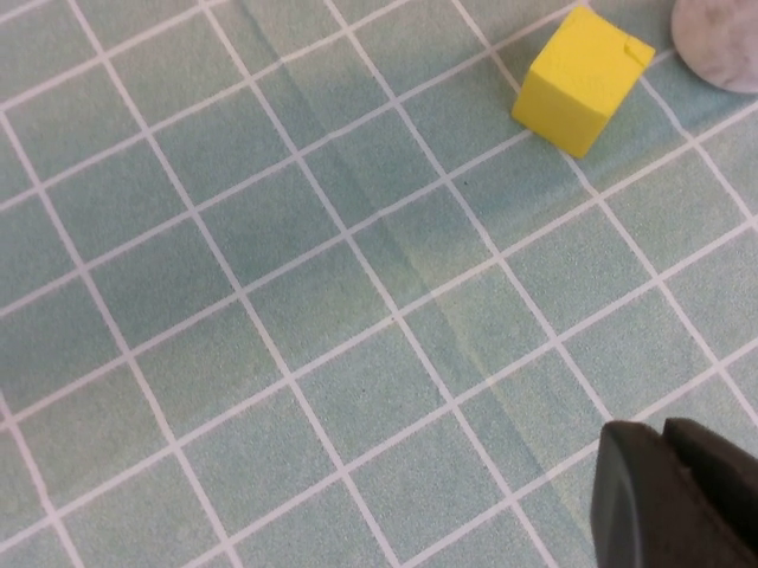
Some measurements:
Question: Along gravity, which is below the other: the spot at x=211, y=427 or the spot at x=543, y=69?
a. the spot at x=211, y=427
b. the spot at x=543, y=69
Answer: a

